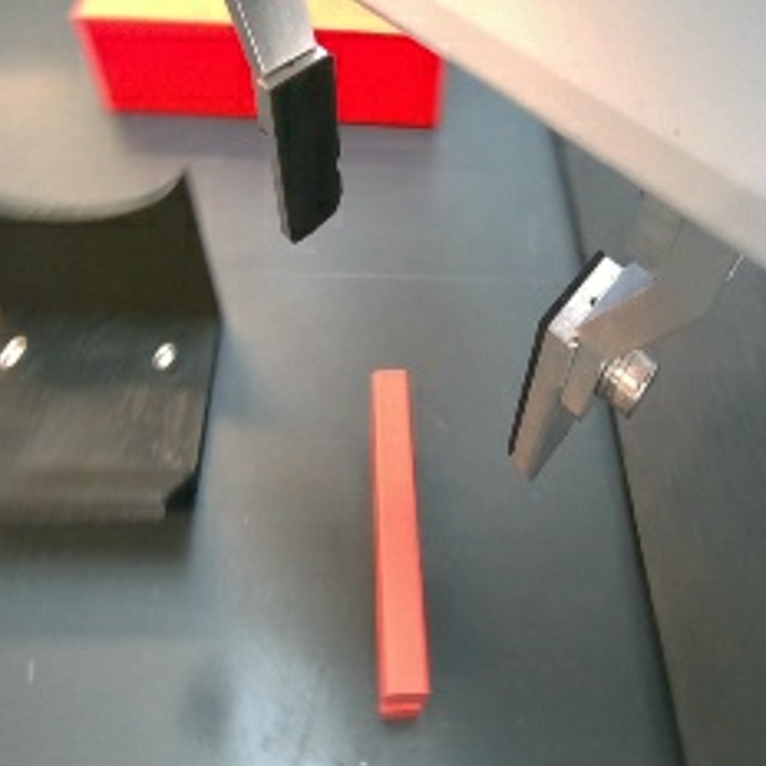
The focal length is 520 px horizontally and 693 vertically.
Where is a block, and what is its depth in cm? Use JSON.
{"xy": [401, 609], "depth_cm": 18.3}
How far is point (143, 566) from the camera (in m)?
0.227
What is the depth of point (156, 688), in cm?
20.7
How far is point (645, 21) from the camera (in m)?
0.061
